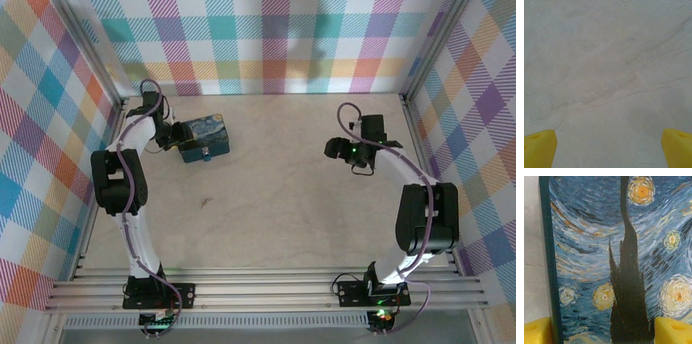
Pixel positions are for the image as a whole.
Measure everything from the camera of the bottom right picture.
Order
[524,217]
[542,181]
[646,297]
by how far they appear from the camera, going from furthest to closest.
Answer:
[524,217] → [646,297] → [542,181]

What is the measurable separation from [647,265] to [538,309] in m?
0.096

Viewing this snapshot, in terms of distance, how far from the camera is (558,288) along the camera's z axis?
7.5 centimetres

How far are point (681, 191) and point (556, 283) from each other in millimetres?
67

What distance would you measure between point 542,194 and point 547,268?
0.092 ft

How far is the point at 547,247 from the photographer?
72 millimetres

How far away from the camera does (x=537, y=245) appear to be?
13.4 centimetres

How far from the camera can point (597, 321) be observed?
0.082 metres

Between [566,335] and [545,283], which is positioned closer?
[566,335]

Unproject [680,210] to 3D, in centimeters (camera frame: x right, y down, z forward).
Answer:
(3.2, -2.2, 8.5)

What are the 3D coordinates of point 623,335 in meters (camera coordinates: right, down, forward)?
(0.007, 0.035, 0.087)

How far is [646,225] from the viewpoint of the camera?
3.22 inches

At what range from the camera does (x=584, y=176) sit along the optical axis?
71mm

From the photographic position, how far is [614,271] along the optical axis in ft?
0.266

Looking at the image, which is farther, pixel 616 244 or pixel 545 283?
pixel 545 283

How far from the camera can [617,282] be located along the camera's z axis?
82 mm

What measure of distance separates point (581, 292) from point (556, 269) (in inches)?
0.55
